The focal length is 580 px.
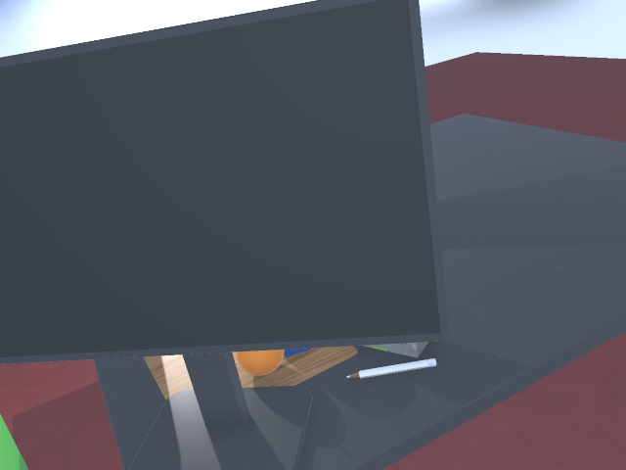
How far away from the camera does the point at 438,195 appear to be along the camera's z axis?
1390mm

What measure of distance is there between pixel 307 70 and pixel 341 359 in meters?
0.48

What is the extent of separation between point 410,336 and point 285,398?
0.782 feet

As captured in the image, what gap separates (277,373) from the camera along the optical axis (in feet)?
2.86

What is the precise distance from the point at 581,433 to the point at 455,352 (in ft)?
2.71

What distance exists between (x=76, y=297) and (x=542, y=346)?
2.072ft

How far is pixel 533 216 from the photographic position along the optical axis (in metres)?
1.20

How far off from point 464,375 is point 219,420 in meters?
0.34

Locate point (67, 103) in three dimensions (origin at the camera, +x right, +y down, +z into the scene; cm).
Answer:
(-25.1, -13.5, 59.2)

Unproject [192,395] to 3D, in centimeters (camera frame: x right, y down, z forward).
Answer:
(-17.7, 23.4, 84.4)

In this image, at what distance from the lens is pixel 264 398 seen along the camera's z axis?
811 millimetres

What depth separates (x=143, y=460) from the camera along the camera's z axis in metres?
0.74

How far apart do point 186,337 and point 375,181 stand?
12.04 inches

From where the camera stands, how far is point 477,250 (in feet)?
3.65

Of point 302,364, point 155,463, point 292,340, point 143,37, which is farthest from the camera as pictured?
point 302,364

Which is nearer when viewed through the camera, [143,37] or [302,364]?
[143,37]

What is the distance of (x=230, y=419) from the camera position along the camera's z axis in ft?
2.51

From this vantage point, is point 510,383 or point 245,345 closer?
point 245,345

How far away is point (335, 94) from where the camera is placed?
0.55 meters

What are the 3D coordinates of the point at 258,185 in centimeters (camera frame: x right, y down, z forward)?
(-5.6, -5.1, 60.0)

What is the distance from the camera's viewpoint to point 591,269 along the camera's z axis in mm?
981

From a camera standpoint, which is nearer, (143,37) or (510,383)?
(143,37)

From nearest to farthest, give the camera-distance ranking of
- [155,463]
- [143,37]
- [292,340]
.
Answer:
[143,37] < [292,340] < [155,463]
